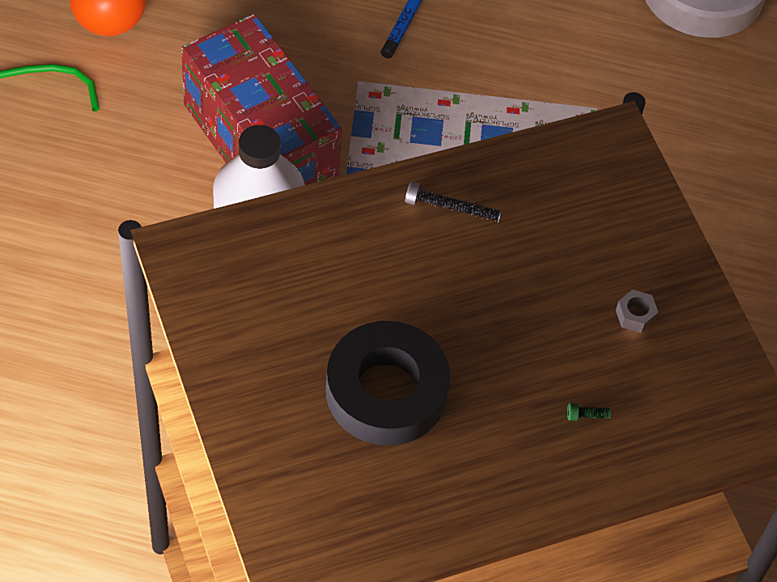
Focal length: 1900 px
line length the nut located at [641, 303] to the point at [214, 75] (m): 0.61
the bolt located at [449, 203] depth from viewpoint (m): 1.06
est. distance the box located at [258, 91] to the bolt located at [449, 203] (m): 0.51
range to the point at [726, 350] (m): 1.03
